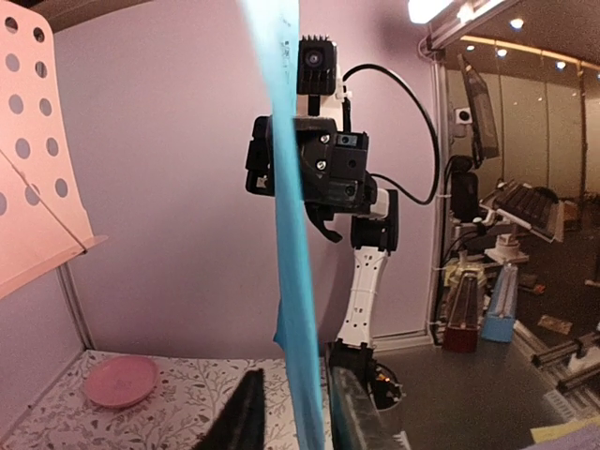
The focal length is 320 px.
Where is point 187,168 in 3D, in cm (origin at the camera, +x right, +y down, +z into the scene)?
(-25.4, -12.2, 70.1)

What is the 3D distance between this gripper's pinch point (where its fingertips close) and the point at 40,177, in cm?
28.6

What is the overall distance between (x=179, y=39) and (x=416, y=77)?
1.836 feet

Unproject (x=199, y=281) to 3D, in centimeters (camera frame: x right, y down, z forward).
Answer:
(-24.4, 15.0, 76.0)

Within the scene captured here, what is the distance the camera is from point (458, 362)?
654 mm

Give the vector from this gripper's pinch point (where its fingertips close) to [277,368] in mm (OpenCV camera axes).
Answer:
(-50, 306, 624)

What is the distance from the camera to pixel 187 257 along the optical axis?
74.7 centimetres

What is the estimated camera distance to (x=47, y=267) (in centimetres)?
20.6

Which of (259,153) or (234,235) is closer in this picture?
(259,153)

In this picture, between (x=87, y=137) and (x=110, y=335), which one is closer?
(x=87, y=137)

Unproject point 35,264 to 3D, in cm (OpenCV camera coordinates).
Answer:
(-22.1, 3.7, 20.5)

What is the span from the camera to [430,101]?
0.665 meters

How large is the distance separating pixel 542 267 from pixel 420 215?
9.245 feet

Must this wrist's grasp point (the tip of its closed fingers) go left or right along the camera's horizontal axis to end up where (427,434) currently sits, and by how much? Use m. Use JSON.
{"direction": "right", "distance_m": 0.241}

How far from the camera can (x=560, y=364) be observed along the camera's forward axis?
1.775 ft

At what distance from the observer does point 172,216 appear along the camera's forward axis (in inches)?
28.56

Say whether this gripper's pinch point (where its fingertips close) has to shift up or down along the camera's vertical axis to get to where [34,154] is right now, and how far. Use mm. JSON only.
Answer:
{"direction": "up", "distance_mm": 113}

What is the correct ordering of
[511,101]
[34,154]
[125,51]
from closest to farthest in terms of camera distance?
[34,154] → [125,51] → [511,101]

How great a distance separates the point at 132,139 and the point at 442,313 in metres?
0.903

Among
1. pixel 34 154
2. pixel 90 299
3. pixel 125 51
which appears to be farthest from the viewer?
pixel 90 299

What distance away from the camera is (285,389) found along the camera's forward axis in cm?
64.4

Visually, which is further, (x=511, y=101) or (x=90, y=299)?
(x=511, y=101)

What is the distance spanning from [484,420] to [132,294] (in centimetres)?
88.7

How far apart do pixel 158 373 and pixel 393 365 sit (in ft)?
1.899

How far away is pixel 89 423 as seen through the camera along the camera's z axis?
0.497m

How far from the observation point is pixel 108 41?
0.627 metres

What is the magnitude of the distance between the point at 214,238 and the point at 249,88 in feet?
1.162
